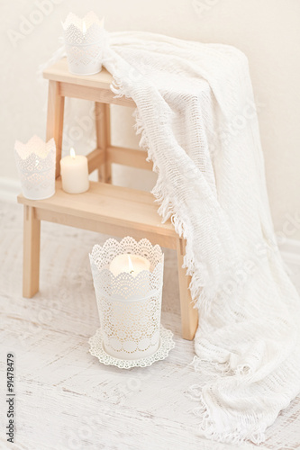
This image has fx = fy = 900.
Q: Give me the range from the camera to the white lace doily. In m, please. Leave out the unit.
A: 2.1
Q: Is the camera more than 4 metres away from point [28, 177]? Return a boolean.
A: false
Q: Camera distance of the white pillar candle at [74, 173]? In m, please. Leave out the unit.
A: 2.2
